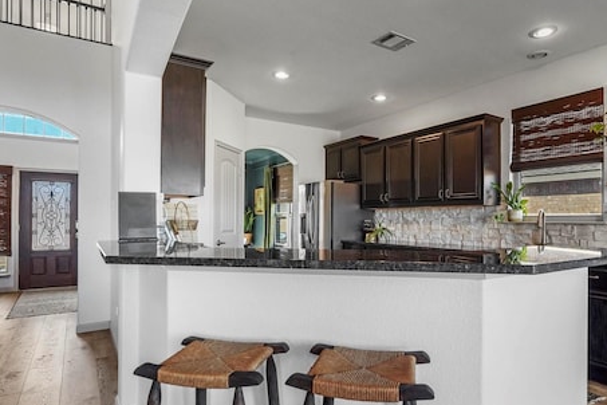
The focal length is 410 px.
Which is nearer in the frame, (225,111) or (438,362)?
(438,362)

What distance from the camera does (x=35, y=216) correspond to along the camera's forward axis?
7.12 metres

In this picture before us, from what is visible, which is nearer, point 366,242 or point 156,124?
point 156,124

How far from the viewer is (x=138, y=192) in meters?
2.67

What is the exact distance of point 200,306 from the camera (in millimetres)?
1713

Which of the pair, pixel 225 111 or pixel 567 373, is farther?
pixel 225 111

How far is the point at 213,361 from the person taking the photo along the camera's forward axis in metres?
1.40

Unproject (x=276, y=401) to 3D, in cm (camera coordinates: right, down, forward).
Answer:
(-10, 74, 154)

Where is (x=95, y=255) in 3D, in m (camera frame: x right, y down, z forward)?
(-2.15, 0.56, 4.49)

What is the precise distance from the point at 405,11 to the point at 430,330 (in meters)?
2.32

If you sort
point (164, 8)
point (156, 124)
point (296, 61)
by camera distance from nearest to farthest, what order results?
point (164, 8) < point (156, 124) < point (296, 61)

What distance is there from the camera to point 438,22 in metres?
3.04

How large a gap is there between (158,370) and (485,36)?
10.8 ft

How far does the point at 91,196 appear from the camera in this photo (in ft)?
14.6

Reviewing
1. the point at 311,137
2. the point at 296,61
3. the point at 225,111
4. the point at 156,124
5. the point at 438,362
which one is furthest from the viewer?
the point at 311,137

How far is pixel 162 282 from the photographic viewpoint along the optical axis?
181 centimetres

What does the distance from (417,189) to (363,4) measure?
2.45 m

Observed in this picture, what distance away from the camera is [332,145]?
6.26 m

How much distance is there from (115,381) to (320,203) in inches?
124

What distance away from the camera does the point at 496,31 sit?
317 centimetres

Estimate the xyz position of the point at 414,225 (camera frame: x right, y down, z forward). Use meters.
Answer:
(1.45, 0.31, 5.27)

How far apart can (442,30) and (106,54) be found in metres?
3.44

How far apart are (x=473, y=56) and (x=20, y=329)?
17.5ft
